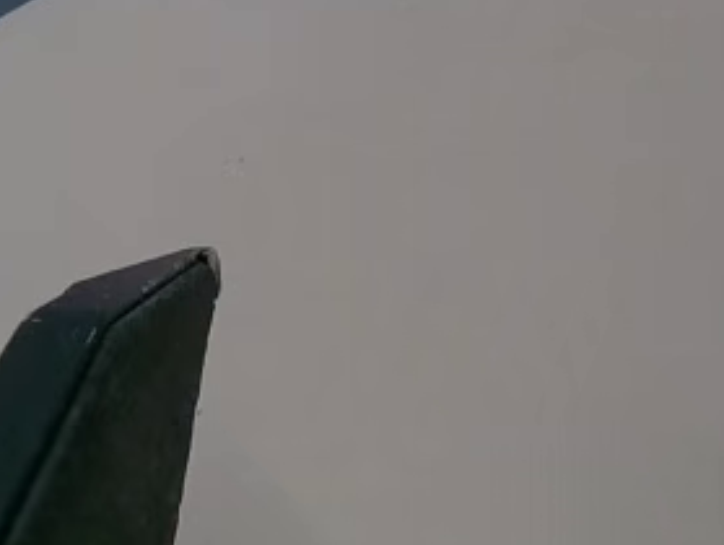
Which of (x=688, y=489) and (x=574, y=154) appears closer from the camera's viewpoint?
(x=688, y=489)

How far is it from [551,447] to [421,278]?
43 mm

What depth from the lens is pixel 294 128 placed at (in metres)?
0.216

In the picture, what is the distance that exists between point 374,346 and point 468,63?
0.306 ft

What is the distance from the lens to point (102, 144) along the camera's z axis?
8.63 inches

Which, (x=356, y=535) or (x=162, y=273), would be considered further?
(x=356, y=535)

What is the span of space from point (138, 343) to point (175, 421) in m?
0.012

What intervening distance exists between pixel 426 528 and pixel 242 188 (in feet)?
0.292

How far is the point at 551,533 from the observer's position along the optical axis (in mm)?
131

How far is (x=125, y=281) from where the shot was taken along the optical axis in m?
0.088

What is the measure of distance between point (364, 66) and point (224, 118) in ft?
0.115

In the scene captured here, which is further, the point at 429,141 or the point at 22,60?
the point at 22,60

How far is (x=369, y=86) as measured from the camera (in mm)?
227

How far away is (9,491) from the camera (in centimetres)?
6.4

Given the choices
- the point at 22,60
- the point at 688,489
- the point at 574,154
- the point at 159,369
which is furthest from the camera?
the point at 22,60

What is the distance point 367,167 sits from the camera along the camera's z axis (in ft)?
0.662

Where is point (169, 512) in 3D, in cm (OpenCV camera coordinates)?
(-1.6, 2.0, 9.0)

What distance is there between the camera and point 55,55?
0.834 feet

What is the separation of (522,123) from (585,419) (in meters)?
0.082

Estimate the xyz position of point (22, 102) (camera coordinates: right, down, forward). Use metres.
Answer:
(-0.075, -0.038, 0.237)

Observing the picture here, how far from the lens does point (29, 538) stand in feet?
0.209

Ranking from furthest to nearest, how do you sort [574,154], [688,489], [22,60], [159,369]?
1. [22,60]
2. [574,154]
3. [688,489]
4. [159,369]

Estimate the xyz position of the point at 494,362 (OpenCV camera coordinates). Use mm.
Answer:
(20, 14, 157)
